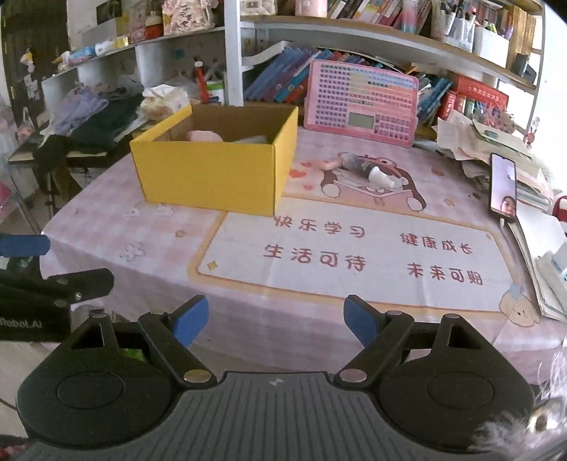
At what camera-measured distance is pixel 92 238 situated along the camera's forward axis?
1.205ft

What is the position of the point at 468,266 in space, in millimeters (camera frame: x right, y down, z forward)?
(300, 46, 328)

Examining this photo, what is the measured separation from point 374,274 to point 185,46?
1.133 metres

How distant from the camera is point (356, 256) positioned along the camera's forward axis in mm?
347

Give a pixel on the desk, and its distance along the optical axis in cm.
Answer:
[170, 270], 32.5 cm

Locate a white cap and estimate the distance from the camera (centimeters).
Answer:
(381, 177), 46.9 centimeters

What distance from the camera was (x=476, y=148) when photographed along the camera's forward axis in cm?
46.9

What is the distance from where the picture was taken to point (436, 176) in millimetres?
536

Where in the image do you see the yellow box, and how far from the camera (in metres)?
[213,177], 0.375 metres

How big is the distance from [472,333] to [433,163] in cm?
66.6

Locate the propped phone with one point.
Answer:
(502,186)

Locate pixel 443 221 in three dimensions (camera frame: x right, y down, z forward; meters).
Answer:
(0.303, -0.026, 0.407)

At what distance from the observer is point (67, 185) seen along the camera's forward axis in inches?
26.16

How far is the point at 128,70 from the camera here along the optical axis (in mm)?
963

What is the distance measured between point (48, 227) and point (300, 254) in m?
0.490

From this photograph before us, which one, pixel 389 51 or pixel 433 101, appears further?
pixel 389 51

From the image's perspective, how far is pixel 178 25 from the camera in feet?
1.838

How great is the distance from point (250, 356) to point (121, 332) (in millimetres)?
304

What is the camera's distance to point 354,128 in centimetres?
66.6

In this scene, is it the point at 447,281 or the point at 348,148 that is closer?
the point at 447,281

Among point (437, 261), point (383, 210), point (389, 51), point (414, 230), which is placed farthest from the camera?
point (389, 51)
